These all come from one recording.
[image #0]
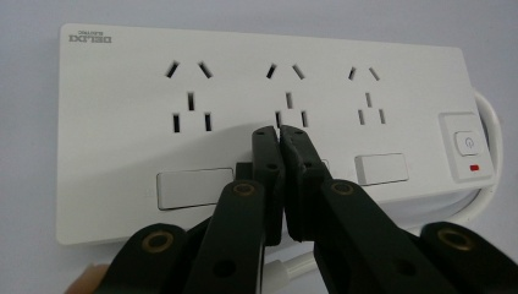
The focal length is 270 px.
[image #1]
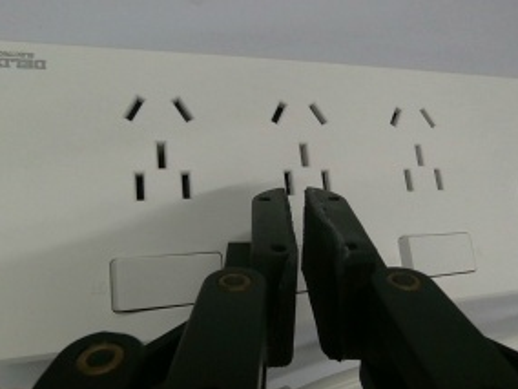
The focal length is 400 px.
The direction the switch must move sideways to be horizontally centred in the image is left.
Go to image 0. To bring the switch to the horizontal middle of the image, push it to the left.
